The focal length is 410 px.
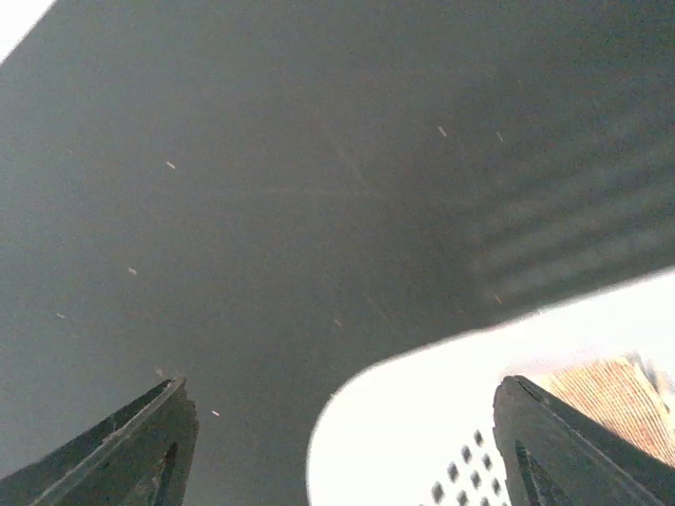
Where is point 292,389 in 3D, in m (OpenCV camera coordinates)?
(-0.024, 0.079, 0.240)

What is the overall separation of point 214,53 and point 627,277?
0.832 feet

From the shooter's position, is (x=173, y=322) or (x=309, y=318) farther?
(x=173, y=322)

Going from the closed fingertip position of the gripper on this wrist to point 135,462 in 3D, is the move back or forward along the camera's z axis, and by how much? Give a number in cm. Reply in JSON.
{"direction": "back", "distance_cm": 2.7}

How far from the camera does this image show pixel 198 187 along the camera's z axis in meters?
0.265

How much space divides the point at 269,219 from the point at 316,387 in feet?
0.328

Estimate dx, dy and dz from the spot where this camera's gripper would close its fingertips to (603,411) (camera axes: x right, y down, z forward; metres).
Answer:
(0.103, 0.029, 0.065)

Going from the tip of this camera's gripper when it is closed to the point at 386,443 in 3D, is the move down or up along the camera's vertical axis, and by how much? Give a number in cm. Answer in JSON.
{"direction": "down", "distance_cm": 2.0}

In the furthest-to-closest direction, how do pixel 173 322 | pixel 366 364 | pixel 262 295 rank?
pixel 173 322 > pixel 262 295 > pixel 366 364

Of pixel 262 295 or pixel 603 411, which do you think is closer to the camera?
pixel 603 411

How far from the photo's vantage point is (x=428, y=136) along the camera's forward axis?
202 millimetres

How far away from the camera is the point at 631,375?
157mm

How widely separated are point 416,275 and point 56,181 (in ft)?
0.976

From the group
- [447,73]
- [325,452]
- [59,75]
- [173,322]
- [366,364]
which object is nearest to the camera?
[325,452]

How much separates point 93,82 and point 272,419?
0.275 metres

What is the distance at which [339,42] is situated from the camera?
0.221 metres

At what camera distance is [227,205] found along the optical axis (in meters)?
0.256

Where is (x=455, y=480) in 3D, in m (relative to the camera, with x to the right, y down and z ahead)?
(0.043, 0.080, 0.145)

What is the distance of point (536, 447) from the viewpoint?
75mm

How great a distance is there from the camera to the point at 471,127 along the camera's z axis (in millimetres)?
194

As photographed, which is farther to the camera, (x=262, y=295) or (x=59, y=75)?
(x=59, y=75)

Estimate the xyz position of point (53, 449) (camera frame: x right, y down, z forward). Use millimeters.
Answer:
(-234, 163, 341)

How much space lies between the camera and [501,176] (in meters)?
0.189

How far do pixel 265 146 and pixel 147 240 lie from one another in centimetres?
11.3

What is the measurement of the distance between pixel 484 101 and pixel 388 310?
0.363 feet

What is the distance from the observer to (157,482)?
0.081 meters

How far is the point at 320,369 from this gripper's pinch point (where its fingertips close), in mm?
140
